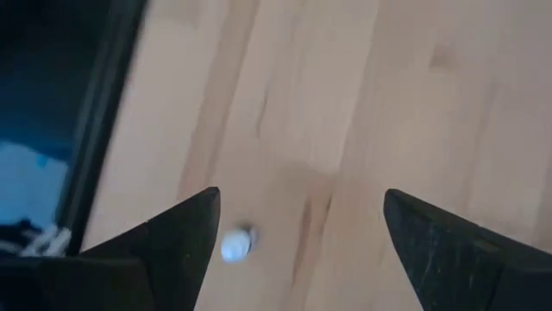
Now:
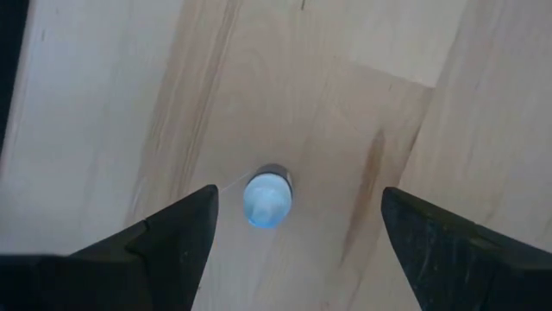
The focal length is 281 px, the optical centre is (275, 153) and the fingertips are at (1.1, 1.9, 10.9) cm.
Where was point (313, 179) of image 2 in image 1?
[269, 230]
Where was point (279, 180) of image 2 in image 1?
[242, 232]
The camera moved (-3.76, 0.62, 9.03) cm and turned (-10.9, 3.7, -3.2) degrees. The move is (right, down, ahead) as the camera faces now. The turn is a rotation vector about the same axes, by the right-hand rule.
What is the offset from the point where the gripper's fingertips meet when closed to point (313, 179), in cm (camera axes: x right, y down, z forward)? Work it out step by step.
In image 1: (269, 230)
Lens distortion: small
Corrected for the turn = (269, 230) rotated by (10.9, -3.7, 3.2) degrees = (249, 174)
Disparity in x = 249 - 313 = -64 px
Pixels from centre = 249 - 275 = -26 px
Depth = (focal length * move right - pixels from centre * move ahead) / disparity = (281 * (-3.76) - (-26) * 9.03) / (-64) = (-1056.56 - (-234.78)) / (-64) = -821.78 / (-64) = 12.8 cm
Right of the camera = (x - centre x) * depth / focal length = (313 - 275) * 12.8 / 281 = 1.7 cm
Down from the camera = (y - centre y) * depth / focal length = (179 - 153) * 12.8 / 281 = 1.2 cm
Offset = (right, down, depth) - fingertips = (1.7, 1.2, 12.8) - (1.1, 1.9, 10.9) = (0.6, -0.7, 1.9) cm
Between the fingers? no
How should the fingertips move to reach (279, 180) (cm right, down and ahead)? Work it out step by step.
In image 1: (242, 232)
Lens distortion: small
Corrected for the turn = (242, 232) rotated by (10.9, -3.7, 3.2) degrees = (222, 175)
Disparity in x = 222 - 279 = -57 px
Pixels from centre = 222 - 275 = -53 px
Depth = (focal length * move right - pixels from centre * move ahead) / disparity = (281 * (-3.76) - (-53) * 9.03) / (-57) = (-1056.56 - (-478.59)) / (-57) = -577.97 / (-57) = 10.1 cm
Right of the camera = (x - centre x) * depth / focal length = (279 - 275) * 10.1 / 281 = 0.1 cm
Down from the camera = (y - centre y) * depth / focal length = (180 - 153) * 10.1 / 281 = 1.0 cm
Offset = (right, down, depth) - fingertips = (0.1, 1.0, 10.1) - (1.1, 1.9, 10.9) = (-1.0, -0.9, -0.8) cm
Between the fingers? maybe
